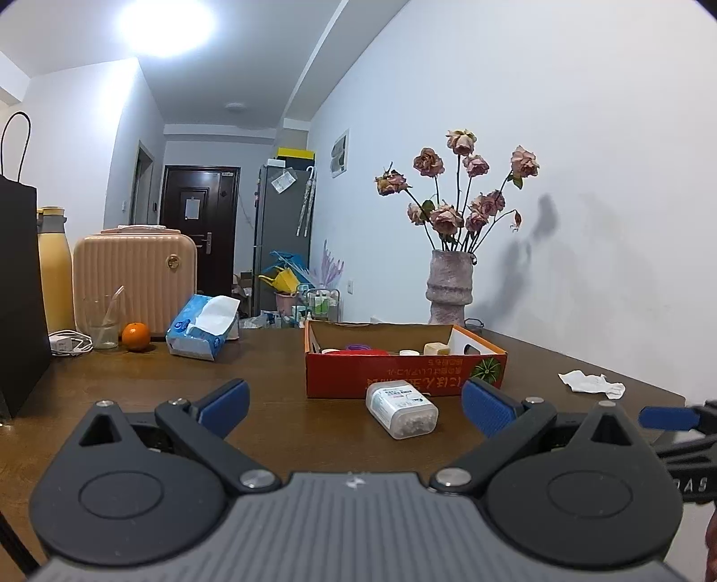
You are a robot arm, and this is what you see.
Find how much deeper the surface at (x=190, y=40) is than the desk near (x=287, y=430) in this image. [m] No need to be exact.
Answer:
around 1.5 metres
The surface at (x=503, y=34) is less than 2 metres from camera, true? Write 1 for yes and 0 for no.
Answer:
1
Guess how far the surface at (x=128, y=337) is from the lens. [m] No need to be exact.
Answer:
around 0.6 metres
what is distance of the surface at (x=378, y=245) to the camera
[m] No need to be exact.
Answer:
around 1.9 metres
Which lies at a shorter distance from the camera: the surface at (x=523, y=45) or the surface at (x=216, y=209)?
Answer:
the surface at (x=523, y=45)
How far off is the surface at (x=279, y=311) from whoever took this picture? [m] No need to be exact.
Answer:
around 3.1 metres
